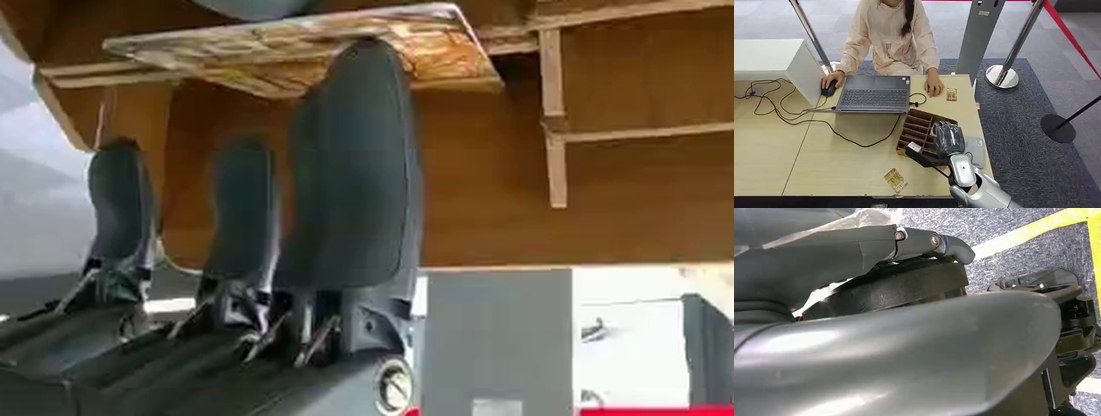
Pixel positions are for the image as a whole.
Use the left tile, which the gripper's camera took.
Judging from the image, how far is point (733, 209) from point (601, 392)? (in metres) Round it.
3.36 metres
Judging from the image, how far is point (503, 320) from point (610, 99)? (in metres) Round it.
0.97 metres
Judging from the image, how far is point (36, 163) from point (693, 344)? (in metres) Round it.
2.58 metres
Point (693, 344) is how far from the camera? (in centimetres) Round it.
329 centimetres
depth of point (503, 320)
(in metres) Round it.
1.10 metres
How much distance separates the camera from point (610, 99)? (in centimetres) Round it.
16 centimetres
